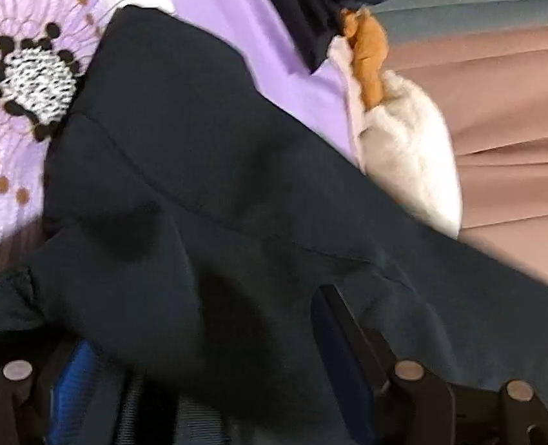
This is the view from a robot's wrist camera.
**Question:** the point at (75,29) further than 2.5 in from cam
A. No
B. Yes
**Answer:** B

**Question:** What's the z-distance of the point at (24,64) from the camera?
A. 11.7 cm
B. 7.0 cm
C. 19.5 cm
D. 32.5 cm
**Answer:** A

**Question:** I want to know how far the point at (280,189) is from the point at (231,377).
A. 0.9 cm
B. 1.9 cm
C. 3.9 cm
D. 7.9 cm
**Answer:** D

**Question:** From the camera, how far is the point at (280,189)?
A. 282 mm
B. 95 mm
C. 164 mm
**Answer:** C

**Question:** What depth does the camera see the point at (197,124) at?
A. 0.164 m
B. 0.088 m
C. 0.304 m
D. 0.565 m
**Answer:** A

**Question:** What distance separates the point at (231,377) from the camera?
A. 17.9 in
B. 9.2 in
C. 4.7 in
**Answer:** C

